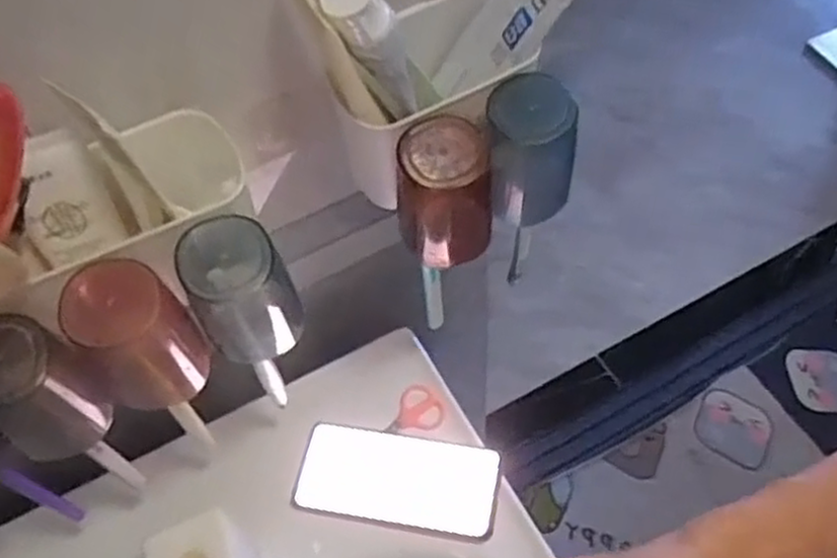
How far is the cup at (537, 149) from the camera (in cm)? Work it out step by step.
Edges: (531, 71), (531, 227)
Real span across the line of sight ≈ 10.2 cm
Span in the image = 227 - 71 = 156 px
Focal length ≈ 760 px
Depth = focal length · real span / span in the image = 760 · 10.2 / 156 = 49.7 cm
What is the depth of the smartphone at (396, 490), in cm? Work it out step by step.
Edges: (301, 463), (497, 499)
Real span across the line of sight ≈ 16.4 cm
Span in the image = √((497 - 301)² + (499 - 463)²) = 199 px
Depth = focal length · real span / span in the image = 760 · 16.4 / 199 = 62.6 cm
